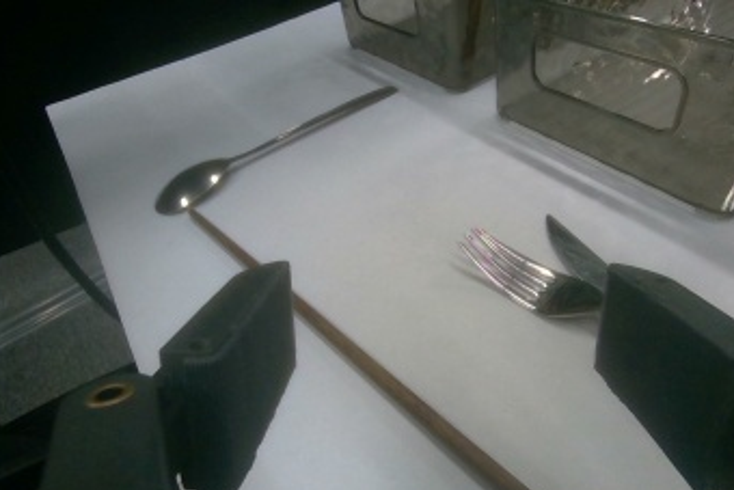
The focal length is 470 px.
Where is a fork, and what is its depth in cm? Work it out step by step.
Pixel: (547, 292)
Edges: (461, 246), (590, 312)
Size in the image = sqrt((590 - 461)**2 + (312 - 246)**2) = 145 px
True size ~ 6.6 cm
Distance from the camera = focal length * true size / size in the image = 470 * 6.6 / 145 = 21.4 cm
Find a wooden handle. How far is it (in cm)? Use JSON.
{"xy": [458, 445], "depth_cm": 16.0}
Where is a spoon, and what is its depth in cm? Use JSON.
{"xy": [199, 180], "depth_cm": 29.0}
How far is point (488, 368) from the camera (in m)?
0.179
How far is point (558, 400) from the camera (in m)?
0.167
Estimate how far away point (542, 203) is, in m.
0.239
